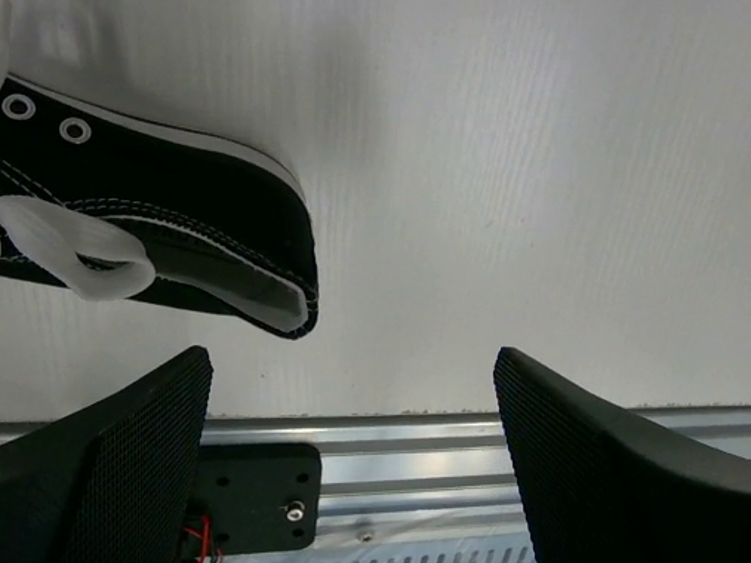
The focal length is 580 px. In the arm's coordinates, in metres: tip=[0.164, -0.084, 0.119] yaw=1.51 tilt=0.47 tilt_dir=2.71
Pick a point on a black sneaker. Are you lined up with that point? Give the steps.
Black sneaker: pixel (55, 190)
Spot straight below the gripper: (328, 292)
Error right in the image ≈ -0.074 m
Error up in the image ≈ 0.037 m
Image right, in the arm's axes = (cos(yaw), sin(yaw)) = (cos(1.51), sin(1.51)) = (0.061, 0.998)
Image up, in the arm's axes = (-sin(yaw), cos(yaw)) = (-0.998, 0.061)
Move = error right · image right + error up · image up = -0.074 · (0.061, 0.998) + 0.037 · (-0.998, 0.061) = (-0.041, -0.072) m
Goal = tip + move = (0.164, -0.084) + (-0.041, -0.072) = (0.123, -0.156) m
Length of the move = √((-0.041)² + (-0.072)²) = 0.083 m
Lined up (within 0.02 m)? 0.083 ≥ 0.02, so no
